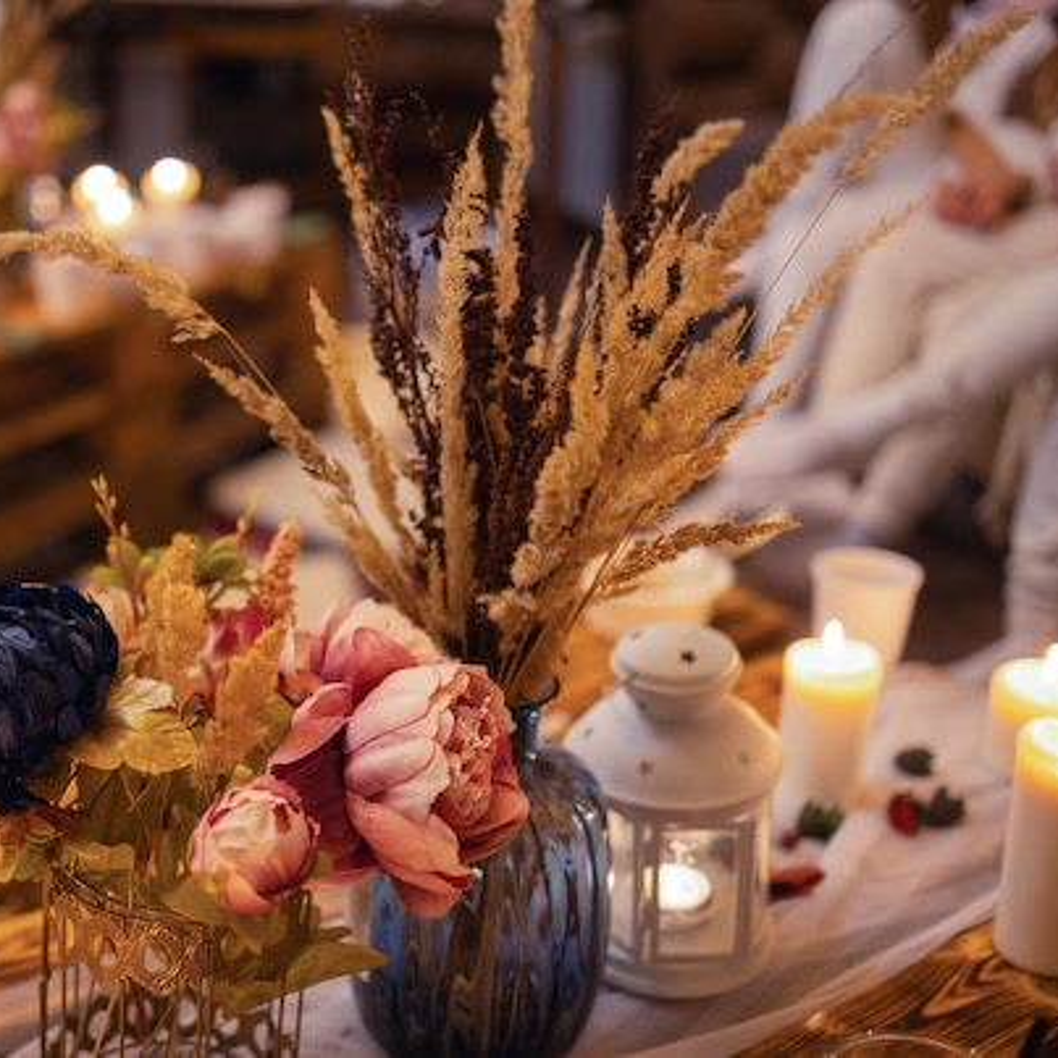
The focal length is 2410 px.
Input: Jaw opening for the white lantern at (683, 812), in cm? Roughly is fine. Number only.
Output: 8
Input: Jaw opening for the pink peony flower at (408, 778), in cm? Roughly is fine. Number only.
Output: 9
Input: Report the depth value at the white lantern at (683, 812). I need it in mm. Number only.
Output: 1119
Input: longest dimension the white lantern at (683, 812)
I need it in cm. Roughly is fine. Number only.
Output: 18
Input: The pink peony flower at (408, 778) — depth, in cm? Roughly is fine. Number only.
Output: 88
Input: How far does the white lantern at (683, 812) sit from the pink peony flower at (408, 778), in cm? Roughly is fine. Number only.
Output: 27
